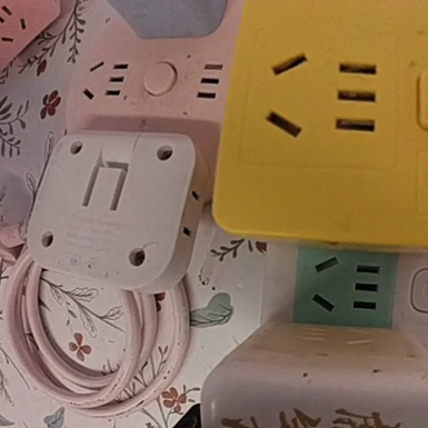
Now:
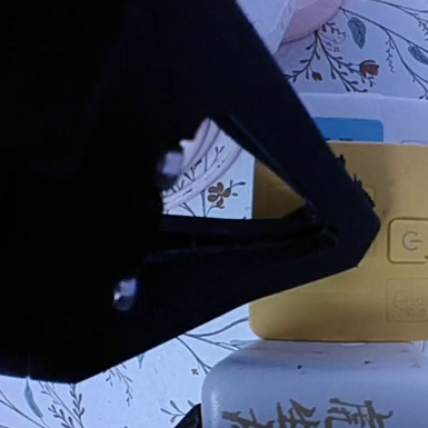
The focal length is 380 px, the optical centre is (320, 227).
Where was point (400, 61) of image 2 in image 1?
hidden
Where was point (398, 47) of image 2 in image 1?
hidden
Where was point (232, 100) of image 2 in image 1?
moved
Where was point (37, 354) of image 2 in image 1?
out of view
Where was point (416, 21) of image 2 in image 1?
hidden
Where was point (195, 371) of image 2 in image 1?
out of view
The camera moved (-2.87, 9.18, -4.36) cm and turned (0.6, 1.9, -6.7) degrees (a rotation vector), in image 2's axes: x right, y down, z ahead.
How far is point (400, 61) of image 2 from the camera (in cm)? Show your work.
In image 1: hidden, so can't triangulate
Depth by eye ≈ 20.5 cm
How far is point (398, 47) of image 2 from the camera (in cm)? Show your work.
In image 1: hidden, so can't triangulate
Depth by eye ≈ 20.6 cm
